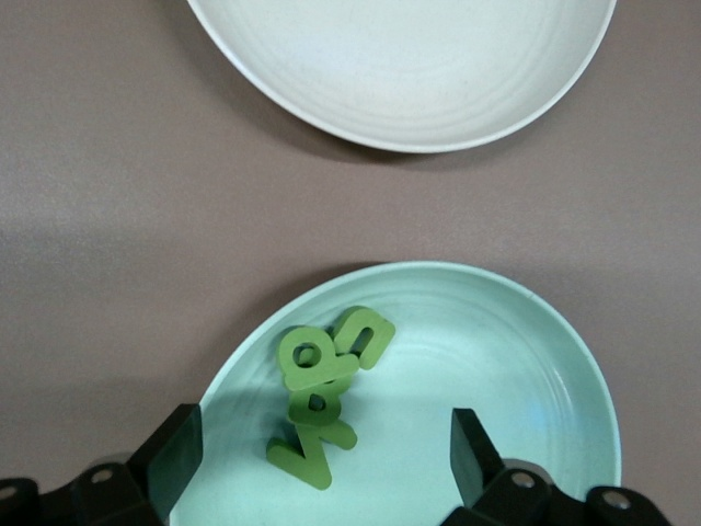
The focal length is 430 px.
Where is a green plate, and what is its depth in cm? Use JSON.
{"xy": [478, 344], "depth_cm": 20.3}
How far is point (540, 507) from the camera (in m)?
0.095
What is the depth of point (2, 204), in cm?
16.7
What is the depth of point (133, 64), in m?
0.175
